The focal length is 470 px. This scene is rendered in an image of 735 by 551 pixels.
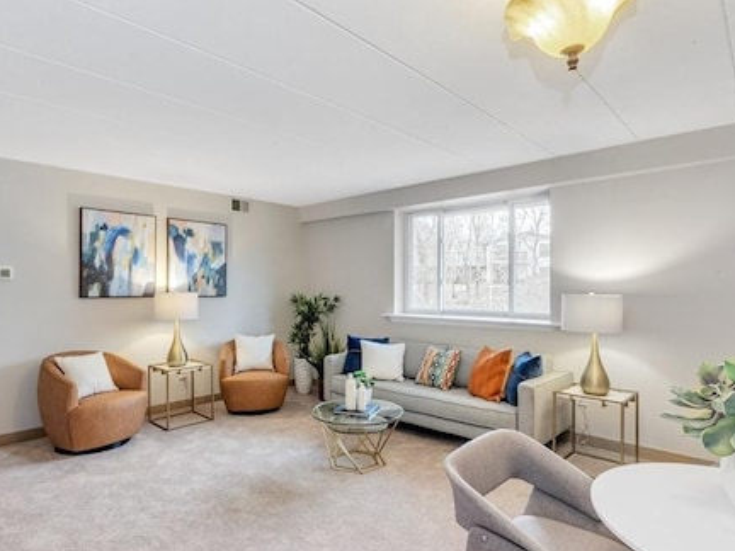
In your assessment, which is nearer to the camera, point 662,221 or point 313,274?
point 662,221

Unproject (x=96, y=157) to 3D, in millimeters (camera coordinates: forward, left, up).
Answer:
(3898, 2271, 986)

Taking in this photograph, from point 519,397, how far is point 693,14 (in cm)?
257

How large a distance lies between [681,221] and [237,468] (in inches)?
150

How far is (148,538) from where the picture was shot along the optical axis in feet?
8.28

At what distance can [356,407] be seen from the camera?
11.5 ft

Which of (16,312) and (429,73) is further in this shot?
(16,312)

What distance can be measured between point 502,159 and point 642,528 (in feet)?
10.8

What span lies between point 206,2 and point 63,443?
352 centimetres

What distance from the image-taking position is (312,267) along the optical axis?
636 cm

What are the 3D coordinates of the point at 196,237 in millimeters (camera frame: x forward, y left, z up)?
(5233, 1921, 426)

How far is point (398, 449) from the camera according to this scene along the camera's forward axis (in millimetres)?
3867

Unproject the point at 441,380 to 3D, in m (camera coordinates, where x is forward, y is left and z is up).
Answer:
(4.34, -0.69, -0.98)

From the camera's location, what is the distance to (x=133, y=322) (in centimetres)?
475

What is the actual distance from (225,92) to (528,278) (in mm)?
3170

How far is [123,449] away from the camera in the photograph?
3.86 m

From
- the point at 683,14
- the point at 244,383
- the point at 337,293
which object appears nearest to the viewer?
the point at 683,14

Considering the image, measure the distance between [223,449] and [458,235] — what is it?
123 inches

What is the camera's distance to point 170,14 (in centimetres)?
185

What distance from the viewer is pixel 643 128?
10.8 feet

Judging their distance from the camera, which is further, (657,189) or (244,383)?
(244,383)

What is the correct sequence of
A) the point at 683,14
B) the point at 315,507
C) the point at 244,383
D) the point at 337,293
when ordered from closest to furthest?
the point at 683,14, the point at 315,507, the point at 244,383, the point at 337,293

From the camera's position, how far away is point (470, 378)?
13.7 feet
